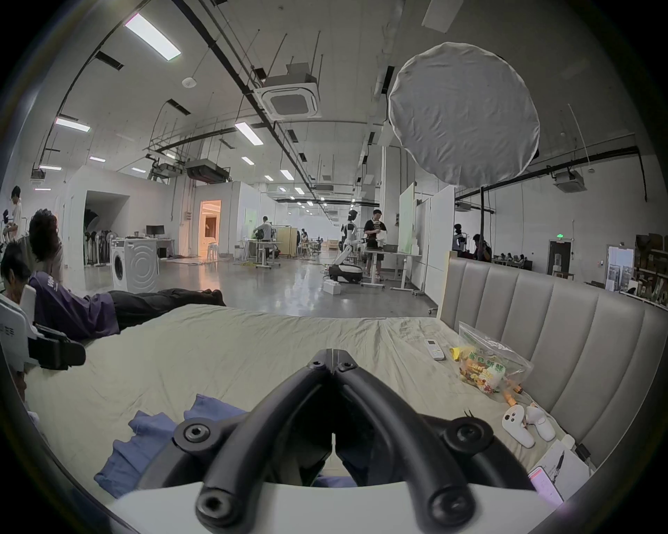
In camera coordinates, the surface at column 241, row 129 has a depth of 350 centimeters.
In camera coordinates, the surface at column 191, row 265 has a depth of 492 centimeters.
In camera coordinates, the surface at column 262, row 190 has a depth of 718 centimeters.
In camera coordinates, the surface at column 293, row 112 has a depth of 286 centimeters.
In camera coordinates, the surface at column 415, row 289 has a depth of 378 centimeters.
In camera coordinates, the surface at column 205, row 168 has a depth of 516 centimeters.
